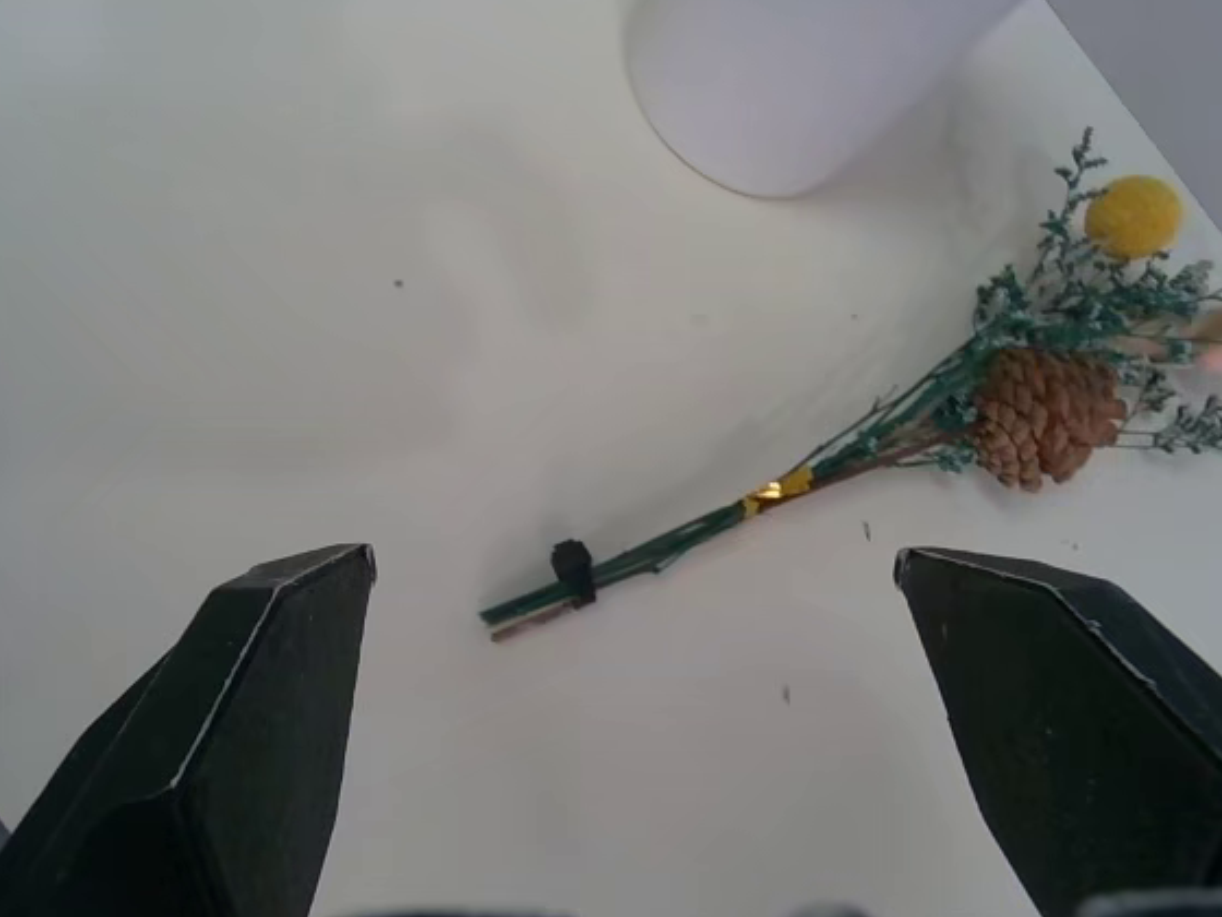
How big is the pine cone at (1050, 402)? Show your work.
Physical size ≈ 4.4 cm
Edges: (1037, 489), (1058, 355)
Size in pixels = √((1058 − 1037)² + (489 − 355)²) = 136 px
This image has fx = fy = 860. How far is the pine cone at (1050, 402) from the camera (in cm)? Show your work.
Distance from the camera = focal length × physical size / size in pixels = 860 × 4.4 / 136 = 27.8 cm
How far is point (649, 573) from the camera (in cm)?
22.4
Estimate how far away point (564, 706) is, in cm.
20.5
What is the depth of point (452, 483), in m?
0.209
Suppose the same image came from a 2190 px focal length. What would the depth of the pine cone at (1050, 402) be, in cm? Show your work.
Distance from the camera = focal length × physical size / size in pixels = 2190 × 4.4 / 136 = 70.9 cm
